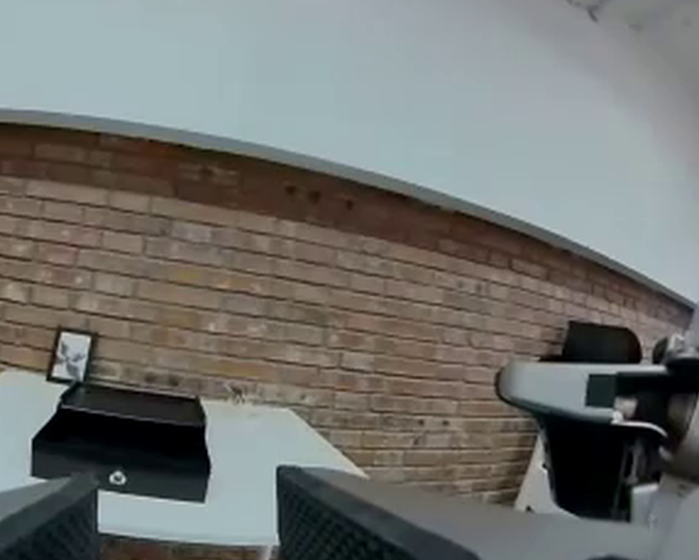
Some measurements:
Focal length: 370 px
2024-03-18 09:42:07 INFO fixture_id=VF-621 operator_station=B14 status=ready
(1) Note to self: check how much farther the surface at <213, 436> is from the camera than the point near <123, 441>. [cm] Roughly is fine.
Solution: 20 centimeters.
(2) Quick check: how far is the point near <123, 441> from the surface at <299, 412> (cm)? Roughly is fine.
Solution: 61 centimeters.
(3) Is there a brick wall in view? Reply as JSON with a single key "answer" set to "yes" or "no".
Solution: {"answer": "yes"}
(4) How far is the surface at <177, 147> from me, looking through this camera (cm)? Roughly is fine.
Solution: 90 centimeters.
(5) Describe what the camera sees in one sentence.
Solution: A tilted, wide-angle view shows a white table with a black box and a small framed picture on it, against a brick wall, with gripper fingers at the bottom and grey and black robot-like hardware on the right.
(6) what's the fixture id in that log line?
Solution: The fixture ID is VF-621.
